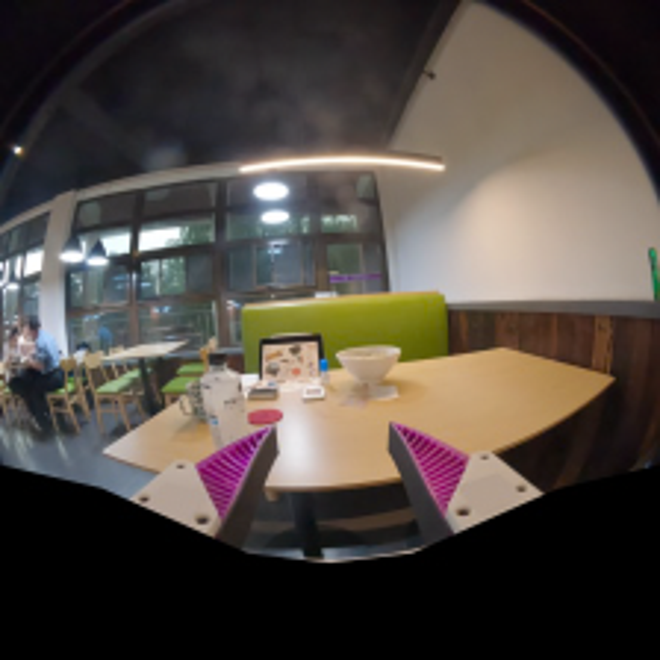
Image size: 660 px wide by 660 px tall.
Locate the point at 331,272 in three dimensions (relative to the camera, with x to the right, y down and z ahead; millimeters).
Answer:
(-1, -712, 3225)

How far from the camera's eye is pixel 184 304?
2956 mm

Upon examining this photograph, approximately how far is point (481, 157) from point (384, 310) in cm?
113.0

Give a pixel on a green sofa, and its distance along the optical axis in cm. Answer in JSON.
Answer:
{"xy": [346, 322], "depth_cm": 152.3}

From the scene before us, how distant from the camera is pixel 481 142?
36.62 inches

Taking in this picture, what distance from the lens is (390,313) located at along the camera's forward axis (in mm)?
1550

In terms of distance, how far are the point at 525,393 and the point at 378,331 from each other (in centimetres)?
107.4

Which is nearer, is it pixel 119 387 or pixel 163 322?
pixel 119 387

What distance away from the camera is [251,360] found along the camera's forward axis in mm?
1457

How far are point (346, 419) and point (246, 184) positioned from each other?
350.4 cm

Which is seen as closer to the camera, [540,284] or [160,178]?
[540,284]

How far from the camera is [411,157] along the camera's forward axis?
1196 millimetres

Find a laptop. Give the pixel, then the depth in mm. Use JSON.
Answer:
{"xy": [290, 360], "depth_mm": 938}

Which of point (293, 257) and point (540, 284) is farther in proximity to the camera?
point (293, 257)

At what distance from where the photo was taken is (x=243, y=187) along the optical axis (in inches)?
117.91

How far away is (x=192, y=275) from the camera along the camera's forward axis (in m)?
2.96

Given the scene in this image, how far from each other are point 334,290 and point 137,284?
9.181 ft

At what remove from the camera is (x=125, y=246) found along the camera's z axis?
2.72m

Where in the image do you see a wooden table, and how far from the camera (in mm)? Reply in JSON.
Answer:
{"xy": [443, 413], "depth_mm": 502}

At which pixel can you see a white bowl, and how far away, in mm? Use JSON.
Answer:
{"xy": [369, 369], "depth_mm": 737}

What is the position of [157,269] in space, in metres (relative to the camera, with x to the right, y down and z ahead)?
(-2.370, -0.803, 2.851)
